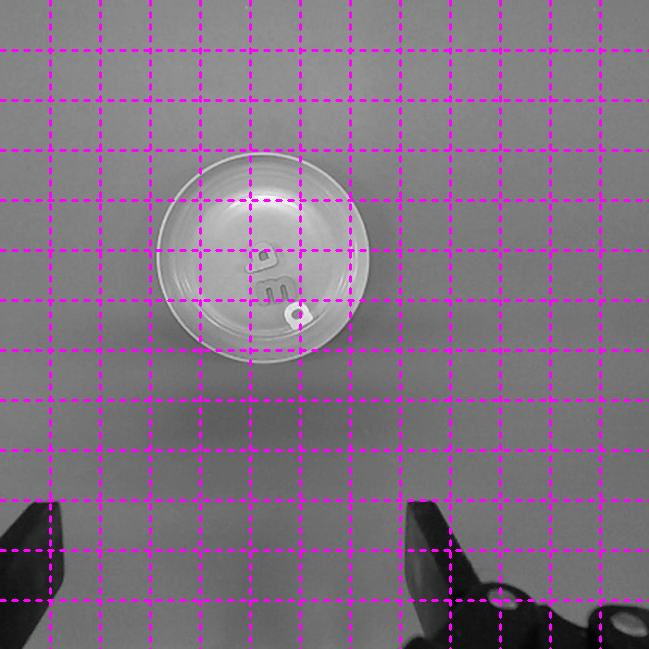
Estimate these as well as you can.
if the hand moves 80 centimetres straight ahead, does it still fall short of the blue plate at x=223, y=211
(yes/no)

no

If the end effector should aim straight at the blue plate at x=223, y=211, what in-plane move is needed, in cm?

left by 3.7 centimetres, up by 10.6 centimetres

